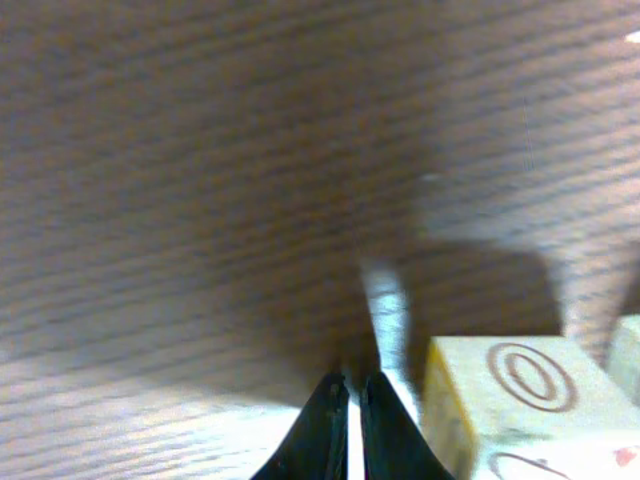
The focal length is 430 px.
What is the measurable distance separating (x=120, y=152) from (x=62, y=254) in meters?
0.023

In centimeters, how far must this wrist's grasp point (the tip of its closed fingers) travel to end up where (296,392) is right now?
1.2

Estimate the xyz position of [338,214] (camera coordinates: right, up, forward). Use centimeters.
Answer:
(0.4, 0.5, 8.2)

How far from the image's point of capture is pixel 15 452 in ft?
0.331

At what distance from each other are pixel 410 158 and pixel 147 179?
0.047 meters

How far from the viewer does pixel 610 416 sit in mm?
69

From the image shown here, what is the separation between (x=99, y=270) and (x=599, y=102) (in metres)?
0.098

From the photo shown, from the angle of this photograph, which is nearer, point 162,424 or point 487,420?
point 487,420

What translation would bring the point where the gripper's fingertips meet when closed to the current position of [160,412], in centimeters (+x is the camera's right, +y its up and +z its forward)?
(-4.1, -0.4, 0.2)

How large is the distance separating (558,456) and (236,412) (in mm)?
65

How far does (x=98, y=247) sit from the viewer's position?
8.4 cm

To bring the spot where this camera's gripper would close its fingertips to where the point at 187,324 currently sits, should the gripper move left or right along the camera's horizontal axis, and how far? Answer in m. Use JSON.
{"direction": "left", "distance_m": 0.033}

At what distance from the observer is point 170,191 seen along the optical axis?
0.263 feet

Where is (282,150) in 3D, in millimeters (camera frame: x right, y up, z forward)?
(-7, 16, 77)

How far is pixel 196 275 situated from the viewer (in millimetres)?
86

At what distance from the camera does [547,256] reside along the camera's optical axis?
0.084m

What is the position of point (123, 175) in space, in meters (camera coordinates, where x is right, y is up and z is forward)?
(-0.034, 0.011, 0.079)

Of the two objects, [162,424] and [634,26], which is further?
[162,424]

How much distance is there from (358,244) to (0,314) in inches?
2.79

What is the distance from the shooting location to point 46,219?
0.082m

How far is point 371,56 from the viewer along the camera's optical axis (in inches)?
2.83

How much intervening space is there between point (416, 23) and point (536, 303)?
6.0 cm

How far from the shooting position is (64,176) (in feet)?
0.260
